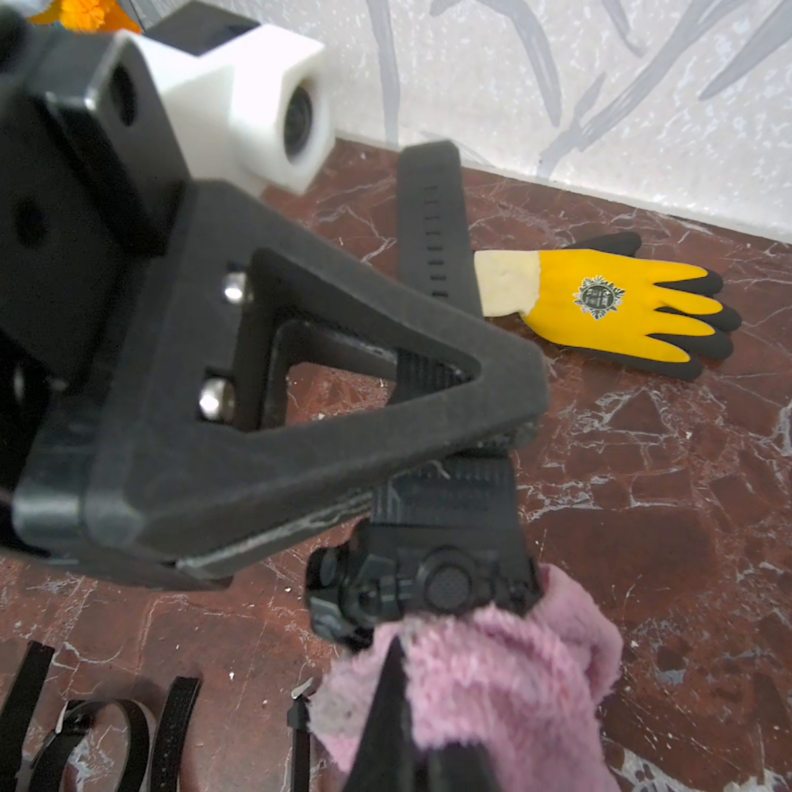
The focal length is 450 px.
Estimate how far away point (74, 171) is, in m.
0.065
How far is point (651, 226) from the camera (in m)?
0.467
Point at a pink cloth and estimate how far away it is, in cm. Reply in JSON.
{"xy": [508, 686], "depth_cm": 7.1}
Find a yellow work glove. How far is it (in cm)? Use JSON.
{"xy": [631, 309], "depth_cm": 38.7}
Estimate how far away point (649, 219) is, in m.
0.471
